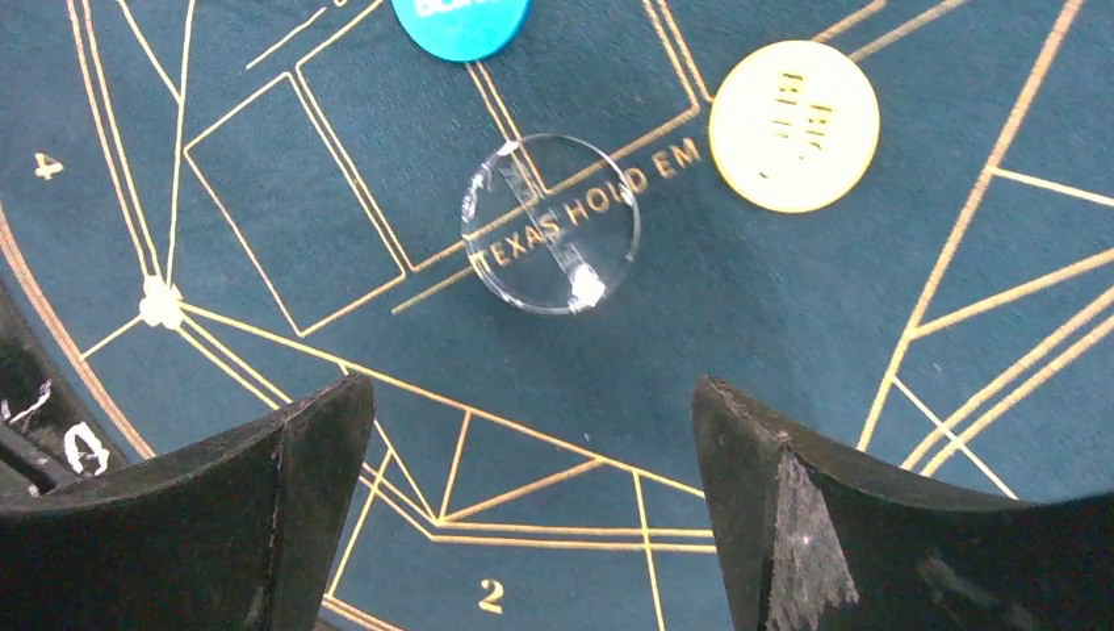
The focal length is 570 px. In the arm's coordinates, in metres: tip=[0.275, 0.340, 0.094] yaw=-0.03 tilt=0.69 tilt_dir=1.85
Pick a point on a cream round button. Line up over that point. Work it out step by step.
Cream round button: at (795, 105)
Spot straight below the gripper: (579, 328)
Error right in the image ~ 0.069 m
Error up in the image ~ 0.076 m
Image right, in the arm's axes = (cos(yaw), sin(yaw)) = (cos(-0.03), sin(-0.03)) = (1.000, -0.030)
Image up, in the arm's axes = (-sin(yaw), cos(yaw)) = (0.030, 1.000)
Move = error right * image right + error up * image up = 0.069 * (1.000, -0.030) + 0.076 * (0.030, 1.000) = (0.071, 0.074) m
Target = tip + move = (0.275, 0.340) + (0.071, 0.074) = (0.346, 0.414) m
Distance to move = sqrt(0.071**2 + 0.074**2) = 0.103 m
Lined up already (within 0.02 m)? 0.103 >= 0.02, so no
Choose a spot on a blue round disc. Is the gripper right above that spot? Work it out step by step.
Blue round disc: at (461, 29)
Spot straight below the gripper: (579, 328)
Error right in the image ~ -0.039 m
Error up in the image ~ 0.103 m
Image right, in the arm's axes = (cos(yaw), sin(yaw)) = (cos(-0.03), sin(-0.03)) = (1.000, -0.030)
Image up, in the arm's axes = (-sin(yaw), cos(yaw)) = (0.030, 1.000)
Move = error right * image right + error up * image up = -0.039 * (1.000, -0.030) + 0.103 * (0.030, 1.000) = (-0.036, 0.104) m
Target = tip + move = (0.275, 0.340) + (-0.036, 0.104) = (0.239, 0.444) m
Distance to move = sqrt((-0.036)**2 + 0.104**2) = 0.110 m
Lined up (within 0.02 m)? 0.110 >= 0.02, so no
